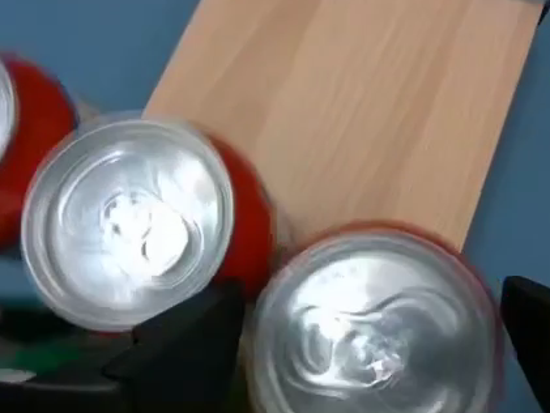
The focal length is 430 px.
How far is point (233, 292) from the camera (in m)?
0.099
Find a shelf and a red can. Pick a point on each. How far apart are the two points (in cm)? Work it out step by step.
Shelf: at (355, 101), depth ≈ 24.8 cm
Red can: at (371, 343), depth ≈ 9.6 cm
Difference in the image plane ≈ 9.9 cm
Depth difference = 24.8 - 9.6 = 15.2 cm
Distance = √(difference in the image plane² + depth difference²) = √(9.9² + 15.2²) = 18.1 cm
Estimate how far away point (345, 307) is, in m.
0.099
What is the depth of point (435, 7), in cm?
26.0
